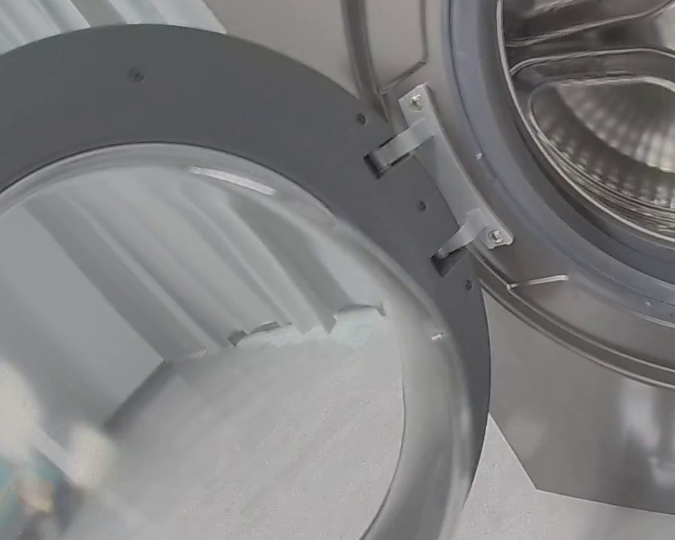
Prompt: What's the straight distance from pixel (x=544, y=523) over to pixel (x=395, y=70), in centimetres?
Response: 55.9 centimetres.

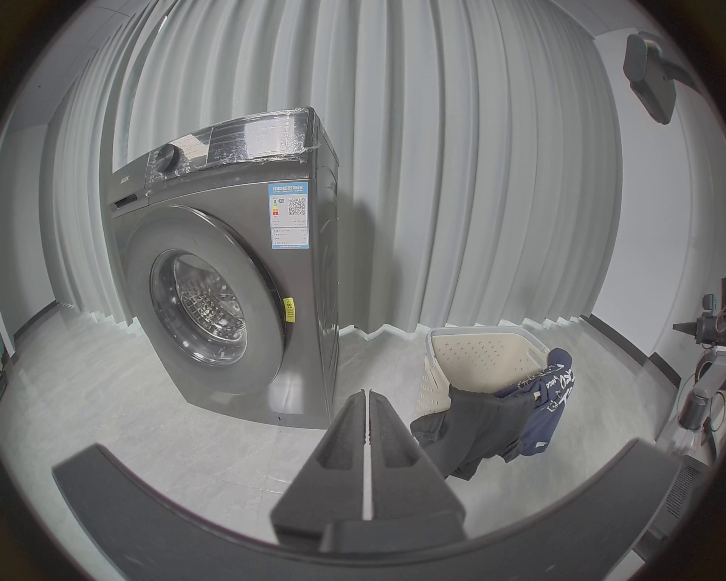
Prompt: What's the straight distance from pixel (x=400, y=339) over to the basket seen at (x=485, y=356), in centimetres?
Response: 51.6 centimetres.

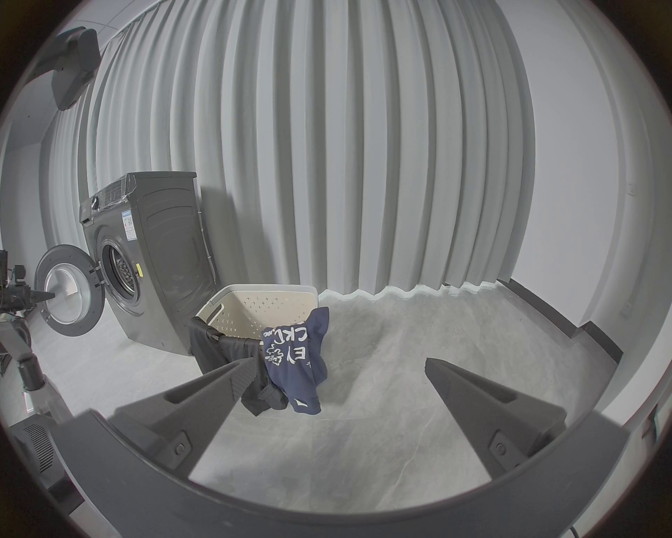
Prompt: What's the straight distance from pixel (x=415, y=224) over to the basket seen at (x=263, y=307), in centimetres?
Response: 93.1 centimetres.

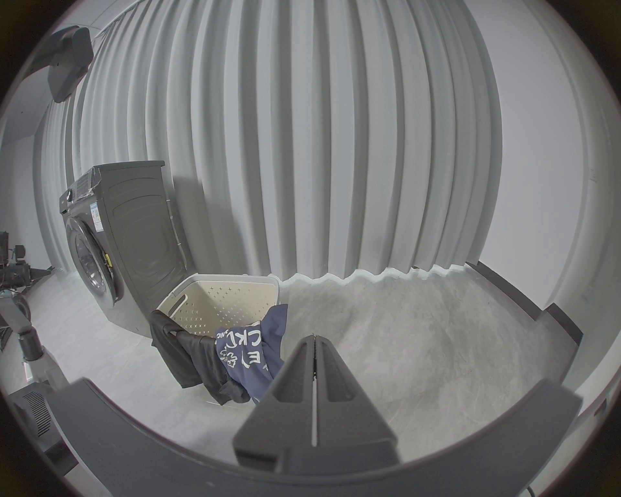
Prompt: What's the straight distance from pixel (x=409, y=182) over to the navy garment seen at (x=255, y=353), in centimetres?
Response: 111.1 centimetres.

